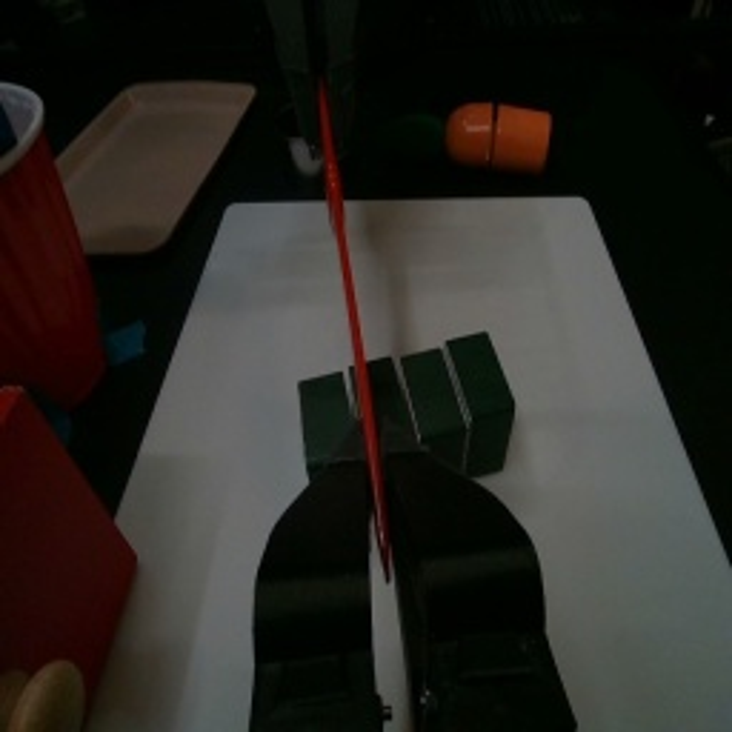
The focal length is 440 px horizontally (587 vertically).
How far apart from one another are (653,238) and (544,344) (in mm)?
104

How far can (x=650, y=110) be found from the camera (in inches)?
13.69

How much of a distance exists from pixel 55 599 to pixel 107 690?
40mm

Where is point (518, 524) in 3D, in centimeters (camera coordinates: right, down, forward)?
(2.8, 2.1, 8.1)

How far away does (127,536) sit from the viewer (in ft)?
0.617

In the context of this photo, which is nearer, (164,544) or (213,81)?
(164,544)

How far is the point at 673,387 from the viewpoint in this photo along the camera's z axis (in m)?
0.208

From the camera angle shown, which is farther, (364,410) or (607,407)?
(607,407)

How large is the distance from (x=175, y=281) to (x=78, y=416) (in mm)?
84

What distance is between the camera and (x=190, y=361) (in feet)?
0.784

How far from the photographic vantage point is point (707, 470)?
0.186 m

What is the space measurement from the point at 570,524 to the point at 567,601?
25 mm

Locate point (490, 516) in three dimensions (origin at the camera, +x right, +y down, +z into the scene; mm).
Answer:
(24, 21, 84)

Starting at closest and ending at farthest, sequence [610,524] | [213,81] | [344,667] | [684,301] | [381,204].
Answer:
1. [344,667]
2. [610,524]
3. [684,301]
4. [381,204]
5. [213,81]

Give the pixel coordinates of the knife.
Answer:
(347, 278)

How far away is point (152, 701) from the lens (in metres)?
0.155

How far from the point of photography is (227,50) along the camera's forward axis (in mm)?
476

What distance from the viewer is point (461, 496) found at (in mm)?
92
